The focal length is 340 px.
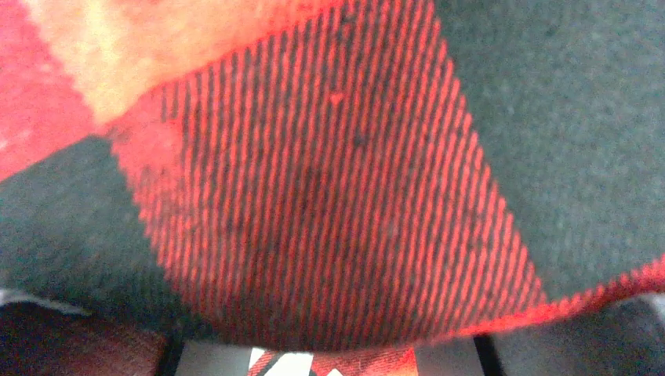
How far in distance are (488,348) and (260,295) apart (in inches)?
1.66

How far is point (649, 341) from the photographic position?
34 mm

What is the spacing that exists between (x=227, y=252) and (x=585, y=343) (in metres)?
0.05

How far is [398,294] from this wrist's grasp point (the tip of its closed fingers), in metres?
0.10

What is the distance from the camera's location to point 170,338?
6.0cm

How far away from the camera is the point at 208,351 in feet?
0.25

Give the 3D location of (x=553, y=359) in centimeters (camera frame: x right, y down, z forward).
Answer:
(3.1, 2.4, 4.8)

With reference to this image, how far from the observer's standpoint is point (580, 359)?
43mm

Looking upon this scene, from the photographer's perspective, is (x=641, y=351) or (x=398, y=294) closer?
(x=641, y=351)

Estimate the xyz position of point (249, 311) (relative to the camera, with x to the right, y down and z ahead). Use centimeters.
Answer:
(-1.5, 2.1, 5.7)

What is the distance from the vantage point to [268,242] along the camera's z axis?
55mm

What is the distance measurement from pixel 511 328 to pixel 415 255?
19 mm

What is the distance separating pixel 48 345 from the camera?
0.131 feet

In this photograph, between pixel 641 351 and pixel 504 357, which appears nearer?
pixel 641 351

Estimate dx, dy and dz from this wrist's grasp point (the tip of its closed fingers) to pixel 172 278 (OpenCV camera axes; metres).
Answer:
(-0.025, -0.004, -0.094)

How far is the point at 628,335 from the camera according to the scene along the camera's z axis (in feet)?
0.12

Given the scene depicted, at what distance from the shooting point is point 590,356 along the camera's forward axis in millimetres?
41

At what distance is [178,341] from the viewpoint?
0.208 ft

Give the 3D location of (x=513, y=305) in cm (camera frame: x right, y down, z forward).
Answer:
(2.7, 1.8, 5.2)

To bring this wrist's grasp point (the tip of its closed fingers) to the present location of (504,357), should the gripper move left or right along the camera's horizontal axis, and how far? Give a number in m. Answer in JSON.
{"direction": "right", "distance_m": 0.031}
